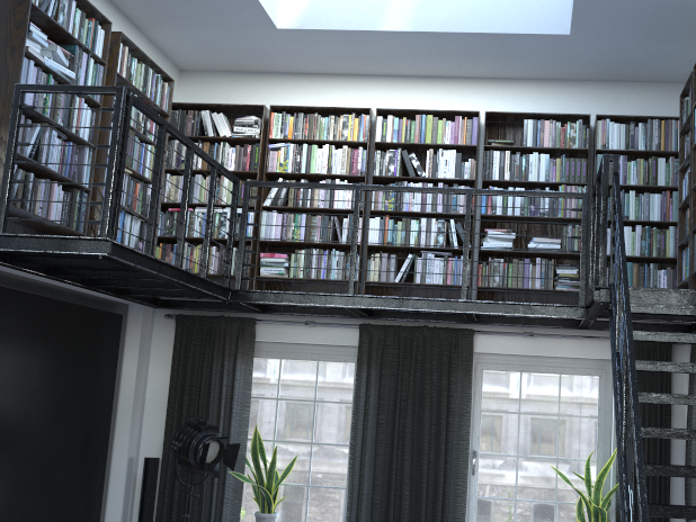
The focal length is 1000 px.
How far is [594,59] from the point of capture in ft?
25.3

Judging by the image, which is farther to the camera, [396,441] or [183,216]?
[396,441]

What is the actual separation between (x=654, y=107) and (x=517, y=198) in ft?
4.70

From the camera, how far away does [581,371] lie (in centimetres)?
800

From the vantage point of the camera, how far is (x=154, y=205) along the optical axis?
6.01 m

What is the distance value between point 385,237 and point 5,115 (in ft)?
10.9

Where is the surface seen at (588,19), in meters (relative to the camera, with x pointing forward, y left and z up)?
(6.94, -1.71, 1.72)

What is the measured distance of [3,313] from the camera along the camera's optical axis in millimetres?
6465

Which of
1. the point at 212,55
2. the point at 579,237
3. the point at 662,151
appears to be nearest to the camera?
the point at 579,237

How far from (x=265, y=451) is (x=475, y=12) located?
3.87m

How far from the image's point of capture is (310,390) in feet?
27.6

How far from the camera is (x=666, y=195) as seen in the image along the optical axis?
25.3ft

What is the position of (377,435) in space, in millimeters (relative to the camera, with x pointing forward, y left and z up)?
(7971, -242, -1387)

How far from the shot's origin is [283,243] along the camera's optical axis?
8263 millimetres

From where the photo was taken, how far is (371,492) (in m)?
7.96

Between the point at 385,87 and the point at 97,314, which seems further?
the point at 385,87

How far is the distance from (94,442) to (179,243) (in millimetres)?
2192

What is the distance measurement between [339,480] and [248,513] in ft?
2.61

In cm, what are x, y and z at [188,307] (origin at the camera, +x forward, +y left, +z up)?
(849, 132, -39)

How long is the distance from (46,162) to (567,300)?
412cm

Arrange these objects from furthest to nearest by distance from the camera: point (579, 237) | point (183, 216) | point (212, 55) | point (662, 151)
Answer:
1. point (212, 55)
2. point (662, 151)
3. point (579, 237)
4. point (183, 216)

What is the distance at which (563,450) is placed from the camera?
7.96 metres
